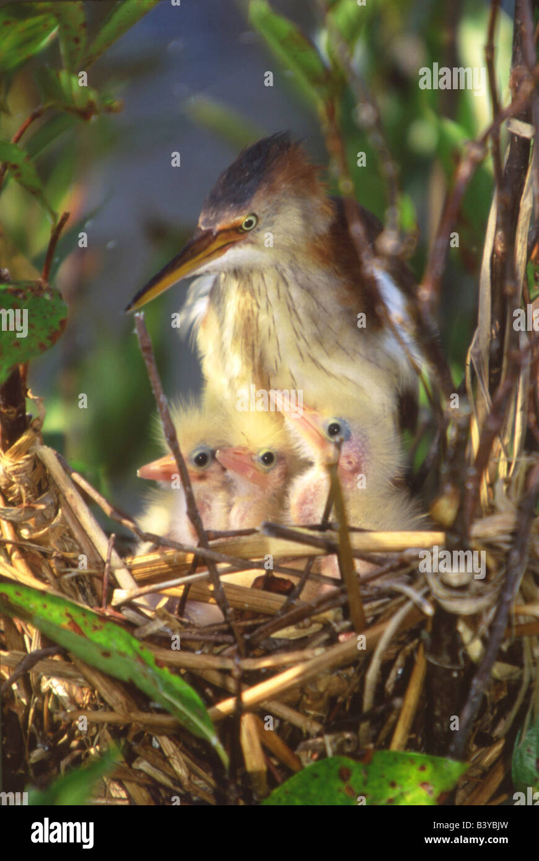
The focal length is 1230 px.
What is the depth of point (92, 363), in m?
0.514
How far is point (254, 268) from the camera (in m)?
0.508
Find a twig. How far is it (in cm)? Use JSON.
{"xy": [183, 470], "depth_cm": 39.7}
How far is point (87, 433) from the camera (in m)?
0.519
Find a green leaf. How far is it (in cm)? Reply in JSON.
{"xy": [371, 782], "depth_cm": 40.1}
